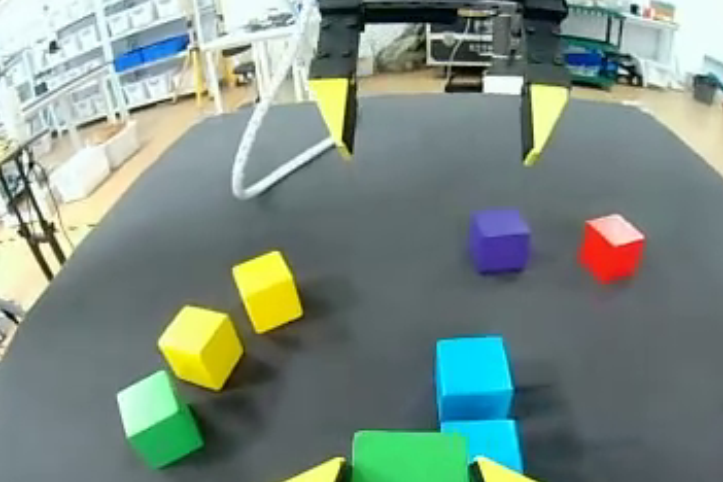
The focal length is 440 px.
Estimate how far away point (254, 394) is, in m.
0.208
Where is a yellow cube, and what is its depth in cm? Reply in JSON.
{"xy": [198, 342], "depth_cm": 19.4}
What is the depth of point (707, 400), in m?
0.196
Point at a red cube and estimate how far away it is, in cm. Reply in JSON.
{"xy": [610, 239], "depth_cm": 25.3}
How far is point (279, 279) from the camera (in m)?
0.229
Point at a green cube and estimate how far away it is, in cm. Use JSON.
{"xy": [161, 433], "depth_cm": 16.5}
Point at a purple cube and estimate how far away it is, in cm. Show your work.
Location: (501, 233)
Opposite edges: (499, 211), (499, 270)
Size in pixels = 270 - 211 = 59 px
Actual size ≈ 3.8 cm
Depth = focal length · actual size / size in pixels = 440 · 3.8 / 59 = 28.3 cm
